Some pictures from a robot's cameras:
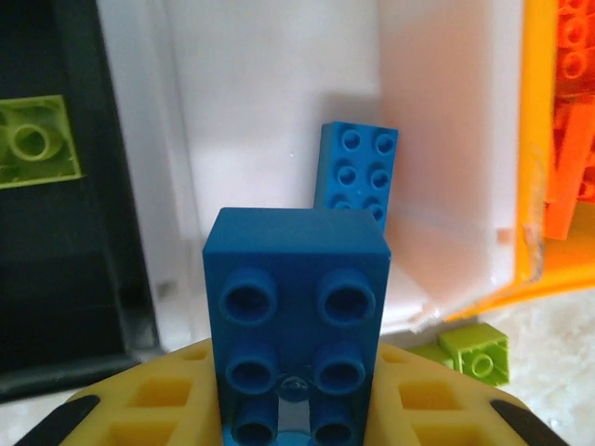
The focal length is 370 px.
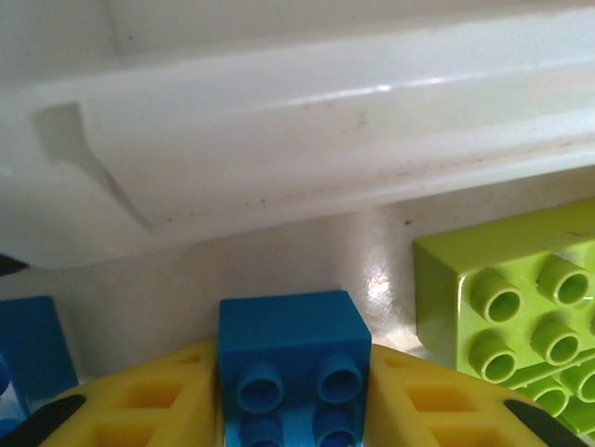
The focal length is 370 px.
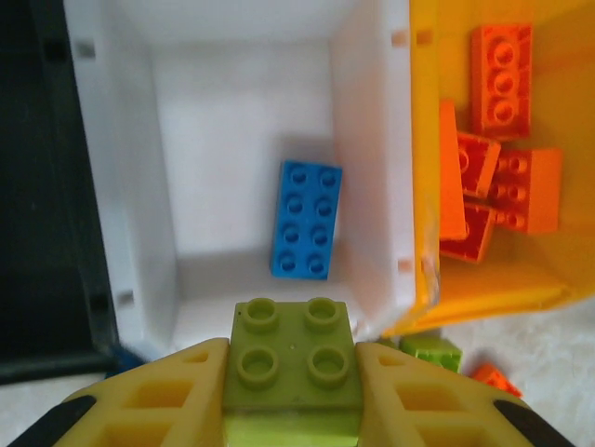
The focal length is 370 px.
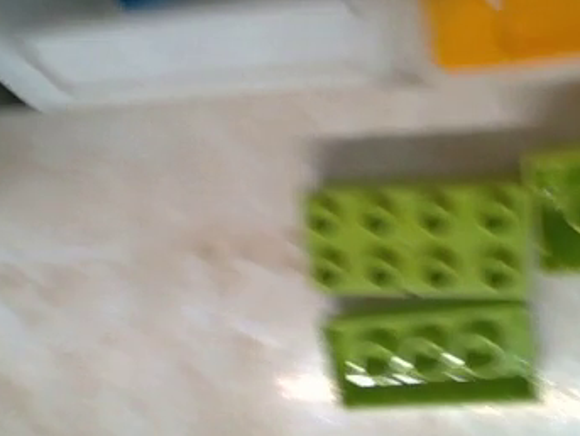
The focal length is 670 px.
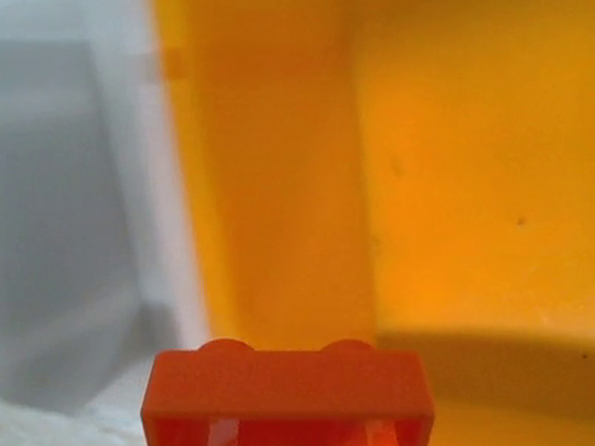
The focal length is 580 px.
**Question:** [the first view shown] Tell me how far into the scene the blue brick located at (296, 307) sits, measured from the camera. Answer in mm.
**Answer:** 68

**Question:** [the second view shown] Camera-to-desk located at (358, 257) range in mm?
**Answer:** 91

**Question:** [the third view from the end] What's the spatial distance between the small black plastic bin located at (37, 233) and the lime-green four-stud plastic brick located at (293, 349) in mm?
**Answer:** 186

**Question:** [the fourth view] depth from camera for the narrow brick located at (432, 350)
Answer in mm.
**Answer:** 206

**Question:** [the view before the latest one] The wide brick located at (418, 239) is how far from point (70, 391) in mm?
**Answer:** 172

